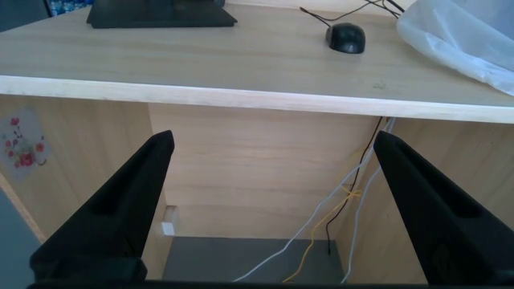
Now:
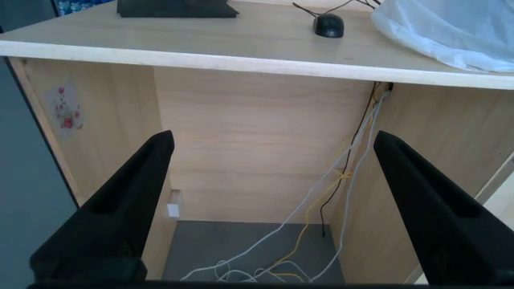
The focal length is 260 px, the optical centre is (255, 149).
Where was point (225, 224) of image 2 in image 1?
[224, 241]
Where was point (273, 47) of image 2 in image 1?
[280, 71]
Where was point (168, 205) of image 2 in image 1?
[162, 223]
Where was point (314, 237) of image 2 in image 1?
[319, 255]
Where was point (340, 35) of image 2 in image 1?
[361, 50]
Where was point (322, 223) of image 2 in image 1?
[328, 240]
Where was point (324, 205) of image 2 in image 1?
[330, 221]
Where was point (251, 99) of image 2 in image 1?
[253, 113]
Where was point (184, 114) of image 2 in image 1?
[179, 128]
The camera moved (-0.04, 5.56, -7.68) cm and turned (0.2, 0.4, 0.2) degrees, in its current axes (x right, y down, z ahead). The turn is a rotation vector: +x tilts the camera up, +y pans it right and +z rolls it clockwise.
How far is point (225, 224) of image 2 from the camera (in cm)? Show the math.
Match in image 1: (224, 241)
Lens distortion: small
Corrected for the turn = (224, 241) rotated by (-0.2, -0.4, -0.2) degrees = (222, 242)
Disparity in y = 242 - 224 = 18 px
Pixels from centre = 242 - 149 = 93 px
Depth = (focal length * move down - pixels from centre * move ahead) / disparity = (260 * 5.56 - 93 * (-7.68)) / 18 = (1445.6 - (-714.24)) / 18 = 2159.84 / 18 = 120.0 cm
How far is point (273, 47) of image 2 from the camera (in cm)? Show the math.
Match in image 1: (280, 71)
Lens distortion: small
Corrected for the turn = (280, 71) rotated by (-0.2, -0.4, -0.2) degrees = (278, 72)
Disparity in y = 72 - 47 = 25 px
Pixels from centre = 72 - 149 = -77 px
Depth = (focal length * move down - pixels from centre * move ahead) / disparity = (260 * 5.56 - (-77) * (-7.68)) / 25 = (1445.6 - 591.36) / 25 = 854.24 / 25 = 34.2 cm
